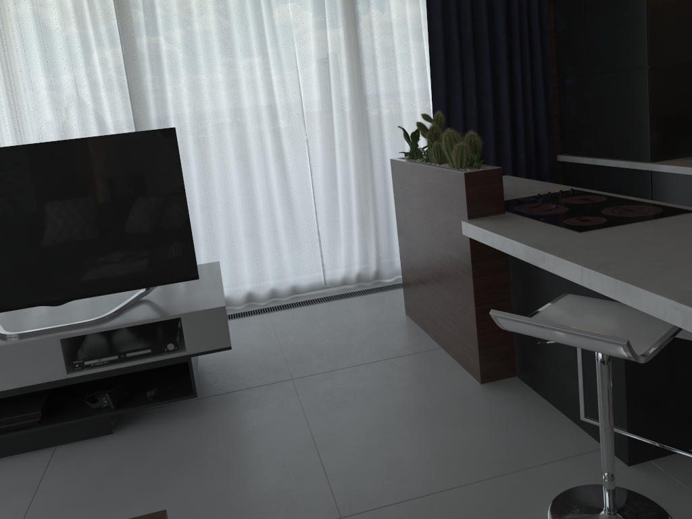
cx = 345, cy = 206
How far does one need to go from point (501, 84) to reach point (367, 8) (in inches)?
43.9

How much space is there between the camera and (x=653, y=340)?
4.91ft

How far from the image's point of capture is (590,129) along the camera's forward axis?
13.4ft

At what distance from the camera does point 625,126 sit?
12.3 feet

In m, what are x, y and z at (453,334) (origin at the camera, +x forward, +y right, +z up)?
(2.94, 0.53, -0.63)

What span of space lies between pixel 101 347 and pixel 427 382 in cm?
147

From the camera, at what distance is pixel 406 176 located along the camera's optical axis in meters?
3.28

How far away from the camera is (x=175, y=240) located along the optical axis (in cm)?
271

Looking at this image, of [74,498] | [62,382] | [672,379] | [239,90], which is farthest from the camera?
[239,90]

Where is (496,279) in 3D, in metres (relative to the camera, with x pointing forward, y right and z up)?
(2.63, 0.66, -0.32)

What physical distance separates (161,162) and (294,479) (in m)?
1.43

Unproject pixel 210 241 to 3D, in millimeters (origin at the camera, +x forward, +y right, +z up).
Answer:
(4038, -917, -239)

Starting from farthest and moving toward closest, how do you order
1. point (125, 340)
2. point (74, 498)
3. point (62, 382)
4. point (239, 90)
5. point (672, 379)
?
point (239, 90)
point (125, 340)
point (62, 382)
point (74, 498)
point (672, 379)

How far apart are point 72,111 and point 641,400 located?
3.52 m

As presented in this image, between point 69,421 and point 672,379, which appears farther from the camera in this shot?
point 69,421

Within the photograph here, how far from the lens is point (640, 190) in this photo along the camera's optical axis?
3693mm

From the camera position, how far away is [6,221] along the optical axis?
8.32 feet

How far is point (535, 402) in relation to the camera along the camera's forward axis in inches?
97.8

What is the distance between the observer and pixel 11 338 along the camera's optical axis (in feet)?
8.17

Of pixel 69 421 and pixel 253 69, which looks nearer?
pixel 69 421

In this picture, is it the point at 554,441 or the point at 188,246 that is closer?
the point at 554,441

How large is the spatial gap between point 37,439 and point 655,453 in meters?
2.43

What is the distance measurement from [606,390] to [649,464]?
1.85 ft
